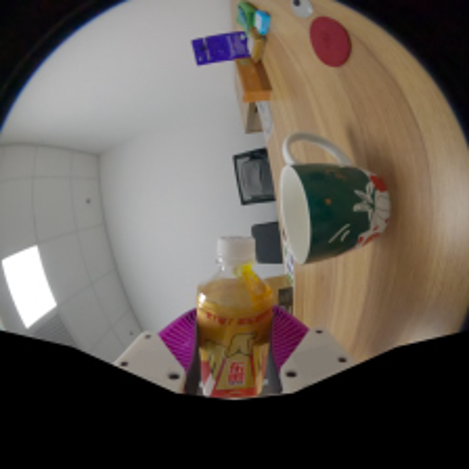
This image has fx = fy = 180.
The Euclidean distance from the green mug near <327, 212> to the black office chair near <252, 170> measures 1216 millimetres.
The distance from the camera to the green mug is 108 millimetres.
